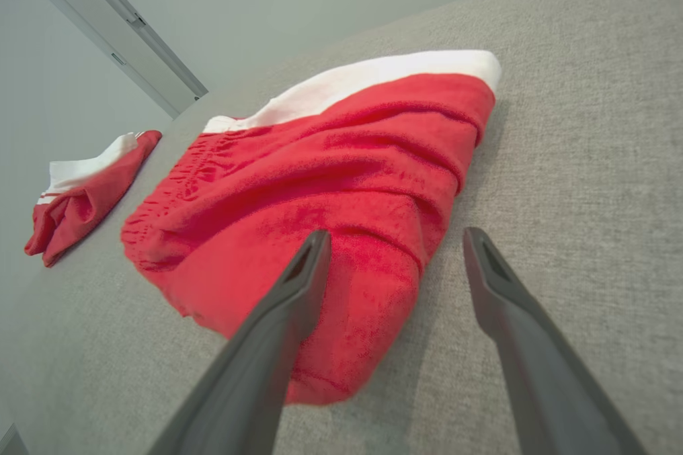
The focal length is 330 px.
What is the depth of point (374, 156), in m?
0.117
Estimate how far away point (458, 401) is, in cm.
9.8
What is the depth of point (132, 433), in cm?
15.4
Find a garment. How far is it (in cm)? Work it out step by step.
Location: (90, 181)
Edges: (25, 252), (124, 134)
Apparent span = √((124 − 25)² + (252 − 134)²) = 154 px
True span ≈ 16.2 cm
Distance = focal length × true span ÷ apparent span = 330 × 16.2 ÷ 154 = 34.7 cm
